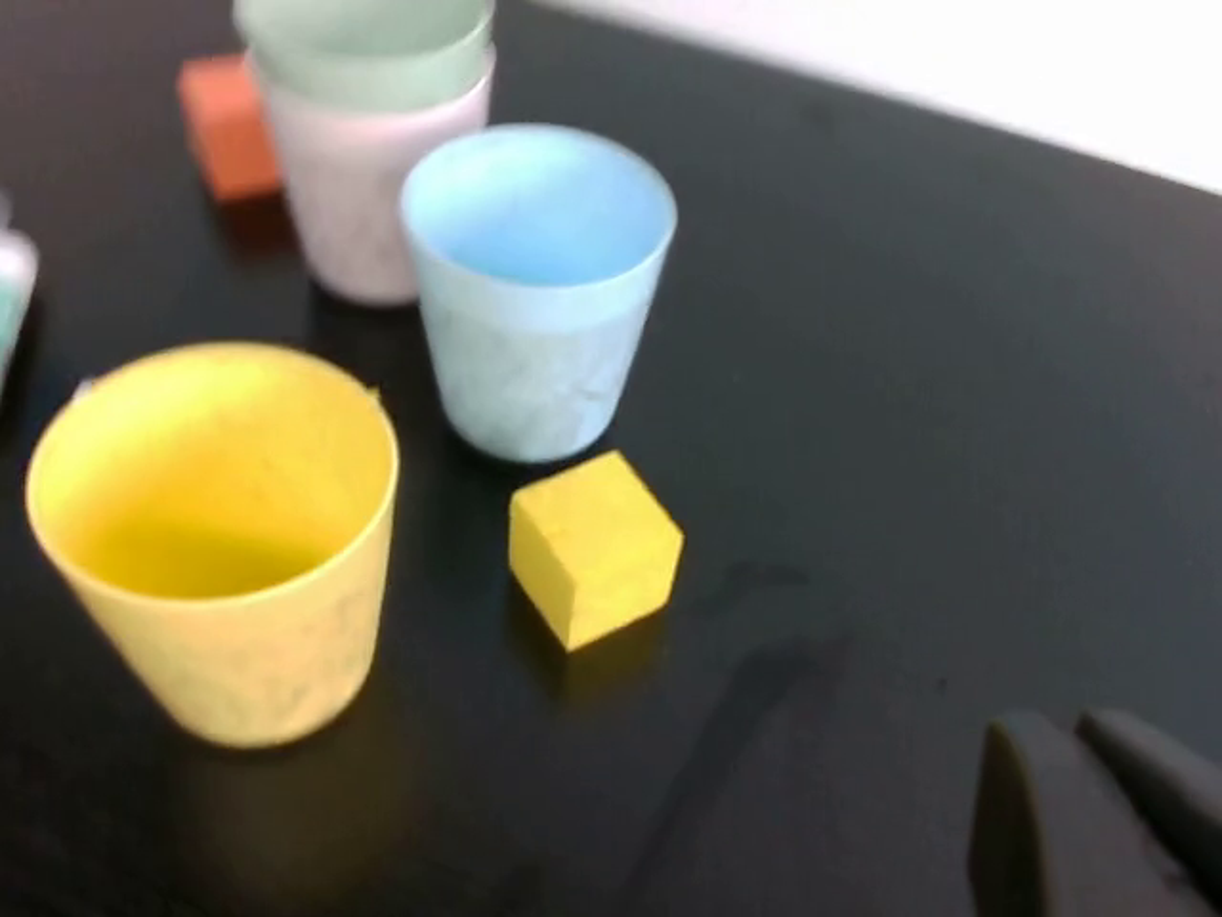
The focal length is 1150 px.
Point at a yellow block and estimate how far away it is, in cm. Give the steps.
Pixel: (596, 545)
Endpoints: (558, 475), (632, 622)
Span in pixels = √((632 - 558)² + (622 - 475)²) = 165 px
Real span ≈ 5.0 cm
Distance = focal length · real span / span in pixels = 1150 · 5.0 / 165 = 34.8 cm
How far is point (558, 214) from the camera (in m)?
0.376
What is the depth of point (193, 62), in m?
0.521
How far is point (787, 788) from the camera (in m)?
0.318
